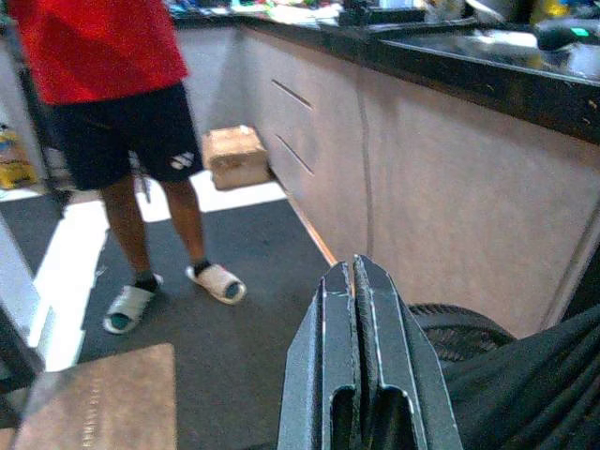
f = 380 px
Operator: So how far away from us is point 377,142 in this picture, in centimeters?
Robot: 94.3
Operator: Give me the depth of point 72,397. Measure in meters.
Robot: 0.997
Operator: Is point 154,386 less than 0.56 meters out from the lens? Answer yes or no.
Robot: No
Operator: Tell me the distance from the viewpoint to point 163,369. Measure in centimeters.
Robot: 106.6
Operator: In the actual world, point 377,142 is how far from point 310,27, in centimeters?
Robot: 43.2
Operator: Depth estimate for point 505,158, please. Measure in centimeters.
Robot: 57.8
